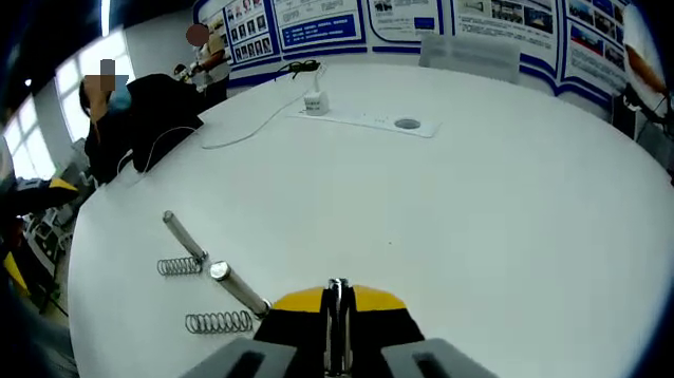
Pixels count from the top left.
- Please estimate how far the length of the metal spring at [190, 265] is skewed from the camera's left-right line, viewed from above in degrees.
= 11
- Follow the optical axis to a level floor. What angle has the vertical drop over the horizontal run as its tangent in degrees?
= 39
